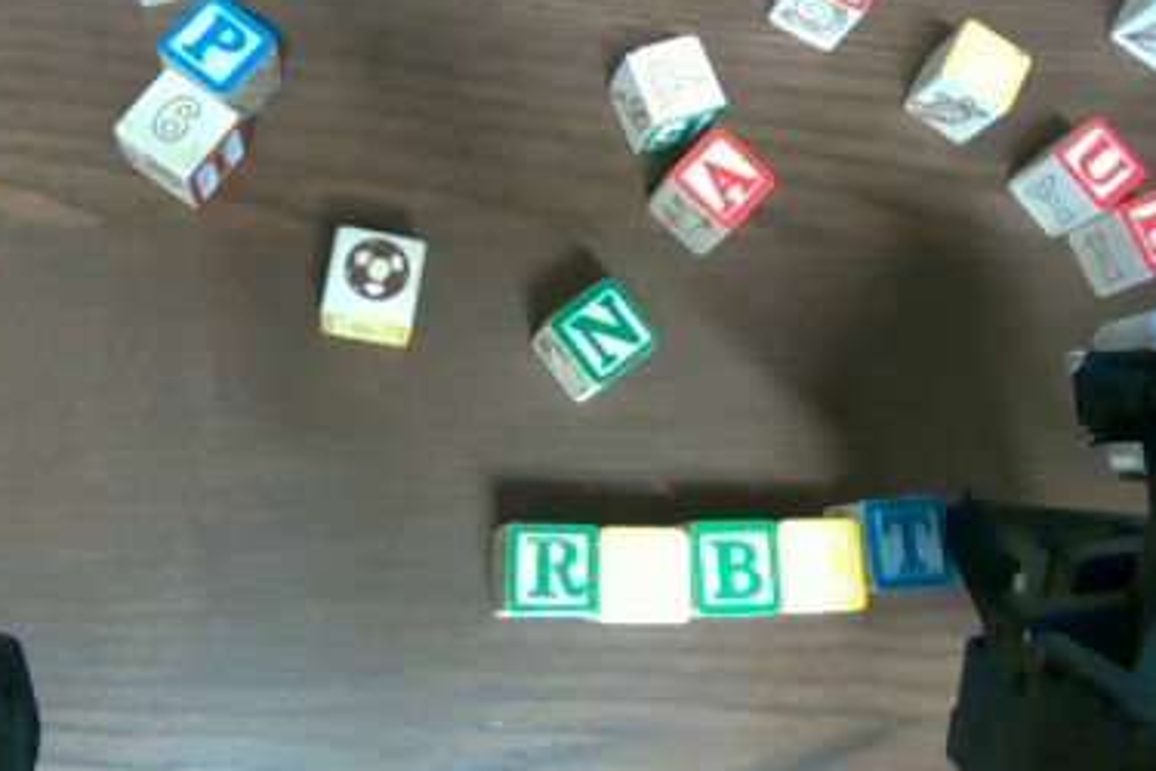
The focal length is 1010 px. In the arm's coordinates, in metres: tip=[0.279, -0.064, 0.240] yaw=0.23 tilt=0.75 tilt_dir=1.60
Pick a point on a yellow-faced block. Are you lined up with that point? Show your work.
Yellow-faced block: at (642, 553)
Going straight down, the gripper lands at: (369, 642)
Gap right in the picture ~ 0.085 m
Gap up in the picture ~ 0.028 m
Picture right, in the arm's axes = (cos(yaw), sin(yaw)) = (cos(0.23), sin(0.23)) = (0.974, 0.228)
Picture up, in the arm's axes = (-sin(yaw), cos(yaw)) = (-0.228, 0.974)
Move = gap right * picture right + gap up * picture up = 0.085 * (0.974, 0.228) + 0.028 * (-0.228, 0.974) = (0.076, 0.047) m
Target = tip + move = (0.279, -0.064) + (0.076, 0.047) = (0.355, -0.017) m
Distance to move = sqrt(0.076**2 + 0.047**2) = 0.089 m
Lined up (within 0.02 m)? 0.089 >= 0.02, so no
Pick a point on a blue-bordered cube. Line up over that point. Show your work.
Blue-bordered cube: at (217, 47)
Going straight down, the gripper lands at: (369, 642)
Gap right in the picture ~ -0.061 m
Gap up in the picture ~ 0.194 m
Picture right, in the arm's axes = (cos(yaw), sin(yaw)) = (cos(0.23), sin(0.23)) = (0.974, 0.228)
Picture up, in the arm's axes = (-sin(yaw), cos(yaw)) = (-0.228, 0.974)
Move = gap right * picture right + gap up * picture up = -0.061 * (0.974, 0.228) + 0.194 * (-0.228, 0.974) = (-0.104, 0.175) m
Target = tip + move = (0.279, -0.064) + (-0.104, 0.175) = (0.175, 0.111) m
Distance to move = sqrt((-0.104)**2 + 0.175**2) = 0.204 m
Lined up before the move (within 0.02 m)? 0.204 >= 0.02, so no
